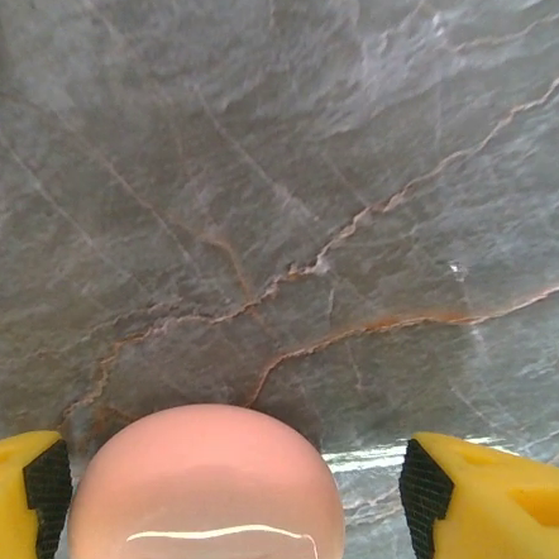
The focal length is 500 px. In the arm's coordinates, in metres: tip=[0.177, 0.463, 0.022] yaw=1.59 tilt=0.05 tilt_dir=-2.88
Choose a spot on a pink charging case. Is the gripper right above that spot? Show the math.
Pink charging case: at (204, 498)
Spot straight below the gripper: (235, 453)
Gap right in the image ≈ -0.005 m
Gap up in the image ≈ 0.005 m (measured in the arm's xy plane; from this camera angle, the point appears below the landing spot)
Image right, in the arm's axes = (cos(yaw), sin(yaw)) = (cos(1.59), sin(1.59)) = (-0.019, 1.000)
Image up, in the arm's axes = (-sin(yaw), cos(yaw)) = (-1.000, -0.019)
Move = gap right × image right + gap up × image up = -0.005 × (-0.019, 1.000) + 0.005 × (-1.000, -0.019) = (-0.005, -0.005) m
Target = tip + move = (0.177, 0.463) + (-0.005, -0.005) = (0.172, 0.458) m
Length of the move = √((-0.005)² + (-0.005)²) = 0.007 m
Lined up (within 0.02 m)? 0.007 < 0.02, so yes
